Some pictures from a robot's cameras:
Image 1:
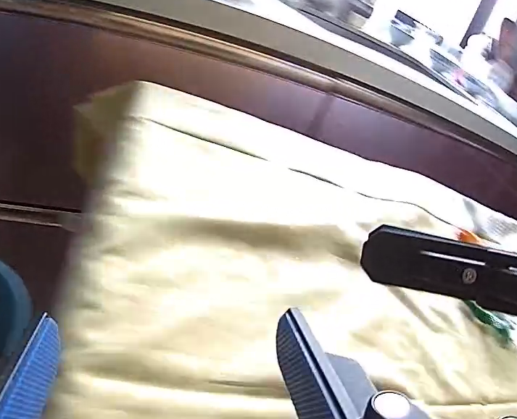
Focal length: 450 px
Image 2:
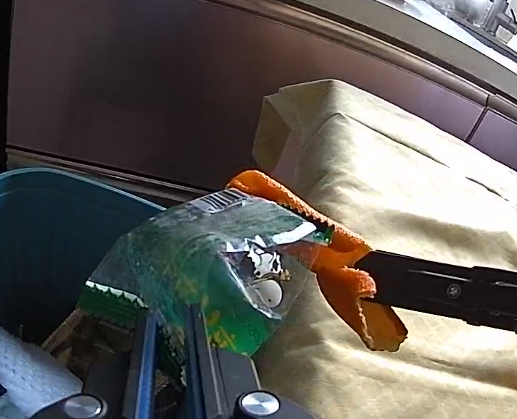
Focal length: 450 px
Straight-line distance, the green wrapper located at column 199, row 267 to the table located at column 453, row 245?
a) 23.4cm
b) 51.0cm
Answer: a)
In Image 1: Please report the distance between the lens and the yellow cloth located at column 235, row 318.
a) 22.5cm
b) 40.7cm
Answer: a)
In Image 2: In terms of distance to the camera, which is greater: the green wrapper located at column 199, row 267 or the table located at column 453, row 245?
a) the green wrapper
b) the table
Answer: b)
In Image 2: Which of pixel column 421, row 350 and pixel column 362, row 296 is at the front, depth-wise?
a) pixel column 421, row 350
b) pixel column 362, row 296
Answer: b)
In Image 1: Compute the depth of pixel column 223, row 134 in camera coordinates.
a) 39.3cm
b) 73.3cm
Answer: a)
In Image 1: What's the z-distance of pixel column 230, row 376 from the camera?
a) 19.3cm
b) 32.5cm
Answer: a)
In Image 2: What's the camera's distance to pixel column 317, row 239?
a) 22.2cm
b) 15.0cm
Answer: b)
